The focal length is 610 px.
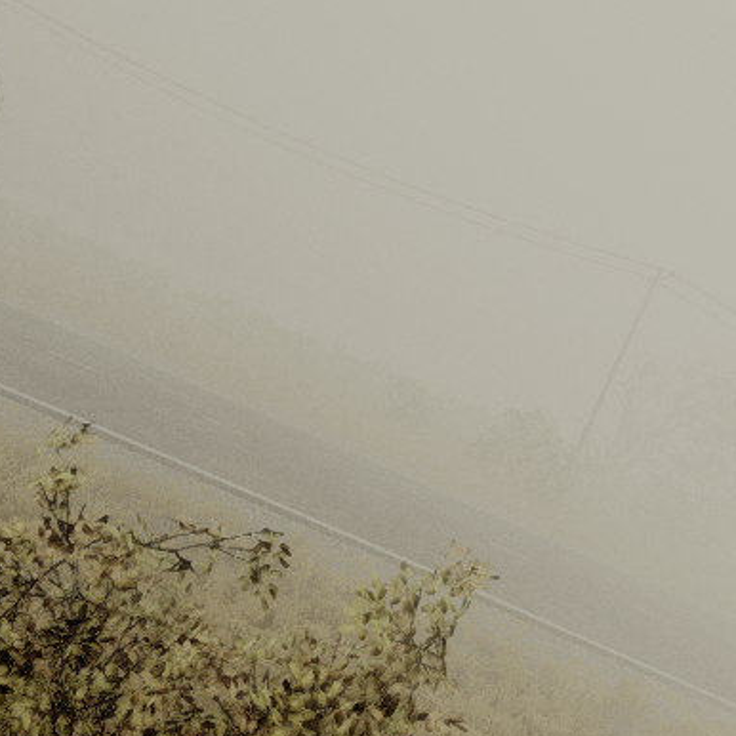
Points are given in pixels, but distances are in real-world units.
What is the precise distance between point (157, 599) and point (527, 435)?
21924 millimetres

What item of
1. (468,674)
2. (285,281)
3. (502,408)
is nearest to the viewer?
(468,674)

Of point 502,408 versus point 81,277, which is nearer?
point 81,277

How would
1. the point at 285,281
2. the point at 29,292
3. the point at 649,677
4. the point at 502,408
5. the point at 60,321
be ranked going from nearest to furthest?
the point at 649,677
the point at 60,321
the point at 29,292
the point at 502,408
the point at 285,281

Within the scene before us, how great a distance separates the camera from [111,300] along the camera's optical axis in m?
31.0

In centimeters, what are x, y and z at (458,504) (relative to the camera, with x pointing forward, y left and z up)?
(2213, -338, -498)

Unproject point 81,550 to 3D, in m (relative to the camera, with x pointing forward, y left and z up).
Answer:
(4.19, 1.87, -1.20)

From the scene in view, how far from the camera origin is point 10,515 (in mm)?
11782

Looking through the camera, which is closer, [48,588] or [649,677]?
[48,588]

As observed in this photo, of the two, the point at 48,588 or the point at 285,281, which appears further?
the point at 285,281

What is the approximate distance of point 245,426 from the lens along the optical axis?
2063cm

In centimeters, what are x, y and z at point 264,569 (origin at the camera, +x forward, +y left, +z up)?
(436, 71, -141)

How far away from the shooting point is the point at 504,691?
37.7ft

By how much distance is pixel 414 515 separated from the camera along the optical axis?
62.2ft

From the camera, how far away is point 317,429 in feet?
79.8

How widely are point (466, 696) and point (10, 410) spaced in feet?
40.7

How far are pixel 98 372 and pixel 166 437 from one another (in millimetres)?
4260

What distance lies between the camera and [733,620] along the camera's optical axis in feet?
74.7

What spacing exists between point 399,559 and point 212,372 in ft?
41.6

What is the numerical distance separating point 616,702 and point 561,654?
157 cm
